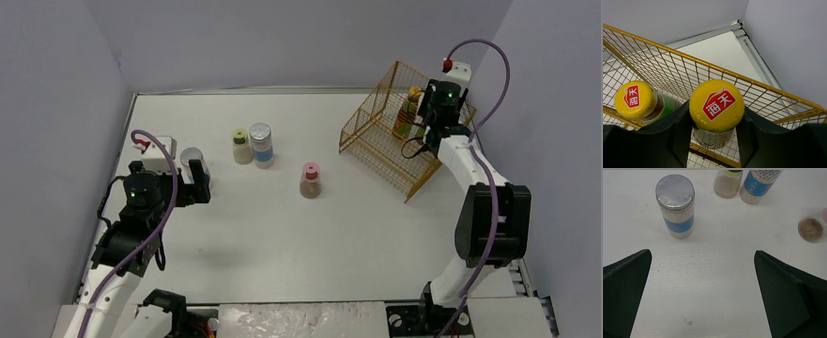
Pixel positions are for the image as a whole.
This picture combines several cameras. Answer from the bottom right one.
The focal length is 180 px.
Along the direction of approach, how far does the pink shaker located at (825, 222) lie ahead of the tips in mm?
The along-axis distance from the fingertips to the pink shaker located at (825, 222) works out to 156 mm.
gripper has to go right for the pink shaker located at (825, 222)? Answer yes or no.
Yes.
